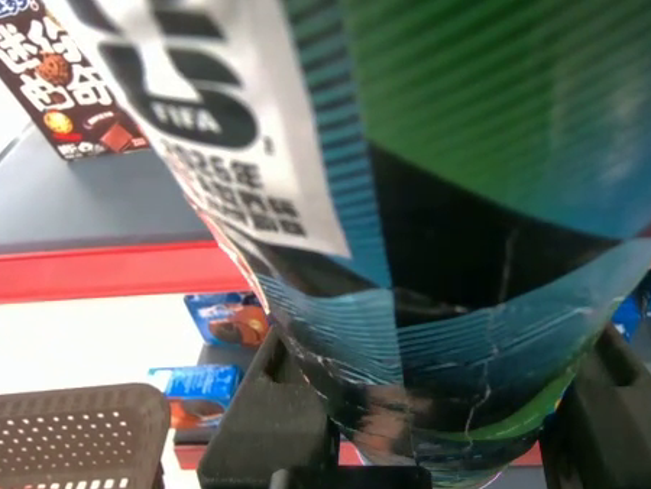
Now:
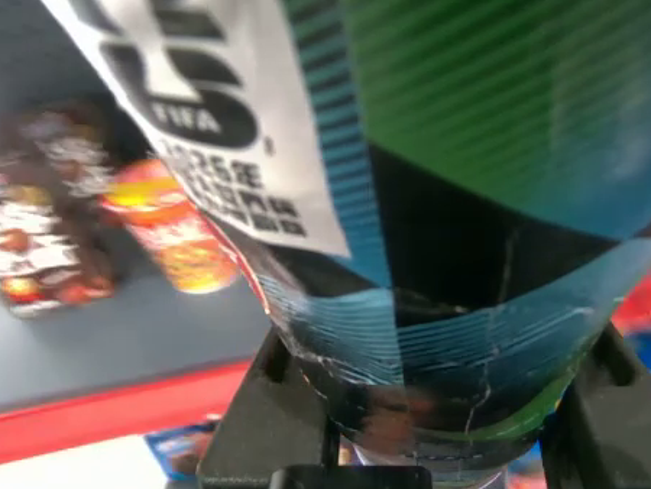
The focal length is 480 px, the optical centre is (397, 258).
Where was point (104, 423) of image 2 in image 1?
[143, 276]
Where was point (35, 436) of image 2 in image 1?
[75, 279]
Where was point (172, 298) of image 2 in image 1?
hidden
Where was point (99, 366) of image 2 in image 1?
[139, 218]
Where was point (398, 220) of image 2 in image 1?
on the gripper
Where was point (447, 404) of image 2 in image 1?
on the gripper
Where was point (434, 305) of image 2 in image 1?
on the gripper
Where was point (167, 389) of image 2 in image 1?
[207, 251]
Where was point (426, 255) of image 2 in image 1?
on the gripper
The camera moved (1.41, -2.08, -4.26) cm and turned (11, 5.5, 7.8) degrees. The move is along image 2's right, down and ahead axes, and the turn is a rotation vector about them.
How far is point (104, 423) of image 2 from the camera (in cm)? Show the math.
In image 1: (143, 276)
Lens distortion: too large to triangulate
Depth by eye ~ 34.4 cm
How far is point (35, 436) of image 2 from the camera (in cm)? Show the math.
In image 1: (75, 279)
Lens distortion: too large to triangulate
Depth by eye ~ 33.8 cm
